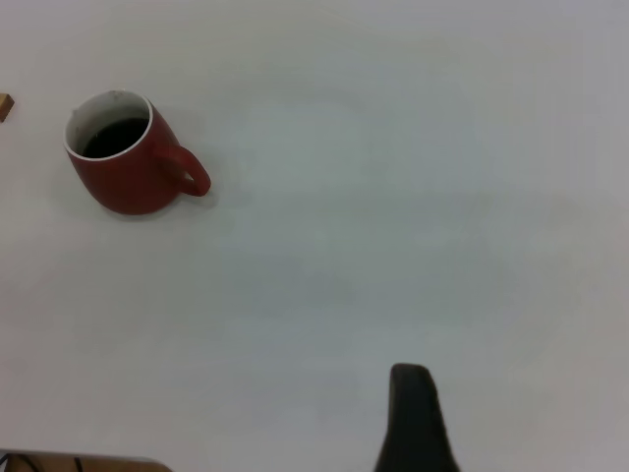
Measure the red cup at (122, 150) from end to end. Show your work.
Actual span ≈ 11.4 cm
Edges: (84, 103), (167, 205)
Span in pixels = sqrt((167 - 84)^2 + (205 - 103)^2) = 132 px
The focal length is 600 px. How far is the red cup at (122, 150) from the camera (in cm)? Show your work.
Depth = focal length * actual span / span in pixels = 600 * 11.4 / 132 = 51.8 cm
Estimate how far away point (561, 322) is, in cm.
48.1
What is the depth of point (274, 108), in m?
0.62
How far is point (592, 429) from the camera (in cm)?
44.0
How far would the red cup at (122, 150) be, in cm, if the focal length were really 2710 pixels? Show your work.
Depth = focal length * actual span / span in pixels = 2710 * 11.4 / 132 = 234.0 cm
